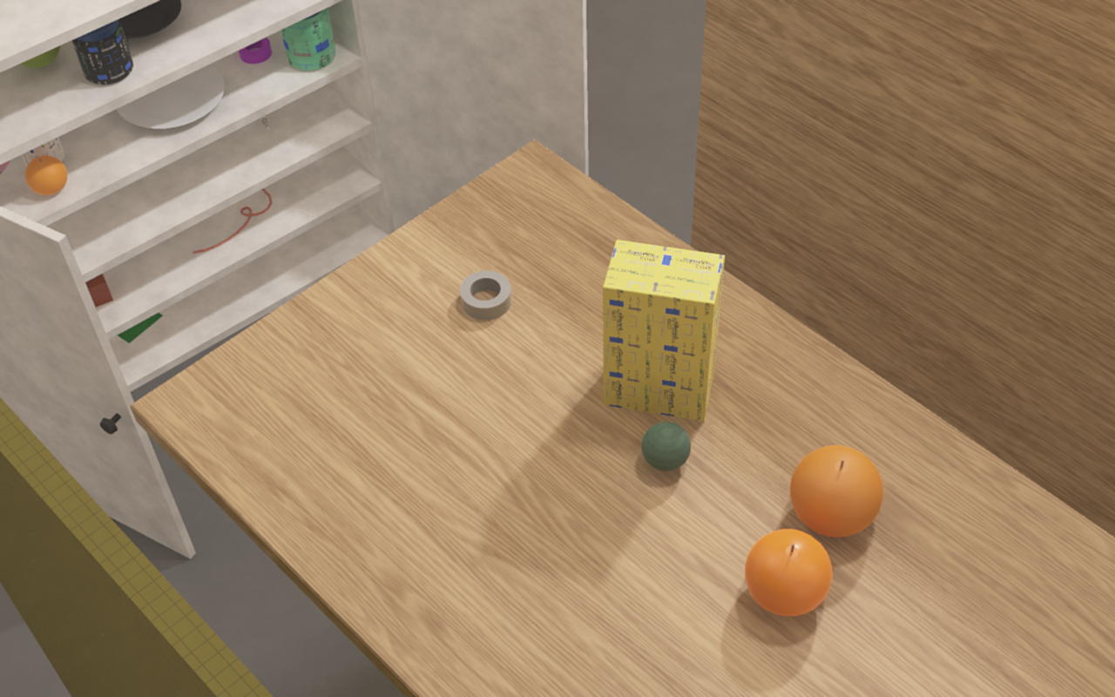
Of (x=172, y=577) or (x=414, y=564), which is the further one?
(x=172, y=577)

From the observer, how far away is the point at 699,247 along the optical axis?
2092 millimetres

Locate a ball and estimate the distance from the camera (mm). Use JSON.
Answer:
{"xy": [665, 446], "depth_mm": 1320}

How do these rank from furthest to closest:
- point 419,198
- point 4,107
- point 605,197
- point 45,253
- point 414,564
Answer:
point 419,198, point 4,107, point 45,253, point 605,197, point 414,564

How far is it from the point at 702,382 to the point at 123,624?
650mm

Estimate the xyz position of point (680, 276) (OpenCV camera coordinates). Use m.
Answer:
(0.110, -0.064, 1.281)

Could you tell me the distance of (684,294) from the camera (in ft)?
4.155

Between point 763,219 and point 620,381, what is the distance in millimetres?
642

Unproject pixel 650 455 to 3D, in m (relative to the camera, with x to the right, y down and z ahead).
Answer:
(0.086, 0.099, 1.328)

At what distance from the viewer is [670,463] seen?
1.326 m

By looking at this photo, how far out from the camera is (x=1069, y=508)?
1.315 m

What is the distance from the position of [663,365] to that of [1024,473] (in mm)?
712

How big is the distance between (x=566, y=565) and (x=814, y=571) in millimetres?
224

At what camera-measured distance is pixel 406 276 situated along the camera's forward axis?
152.5 centimetres

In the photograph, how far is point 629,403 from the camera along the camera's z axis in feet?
4.575

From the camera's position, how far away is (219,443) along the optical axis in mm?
1388

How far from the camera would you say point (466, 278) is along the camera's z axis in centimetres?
149.5
